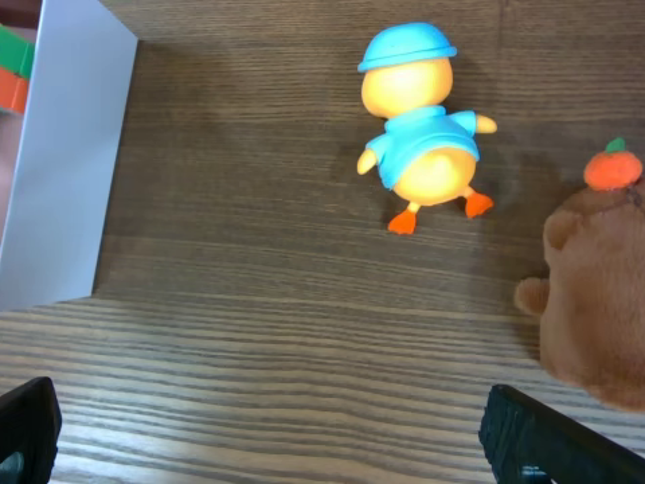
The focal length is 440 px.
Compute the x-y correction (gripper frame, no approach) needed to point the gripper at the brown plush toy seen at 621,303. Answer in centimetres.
15.3 right and 3.5 down

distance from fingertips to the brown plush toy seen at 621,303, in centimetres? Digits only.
18.3

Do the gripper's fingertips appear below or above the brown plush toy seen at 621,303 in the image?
below

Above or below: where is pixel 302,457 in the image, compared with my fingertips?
below

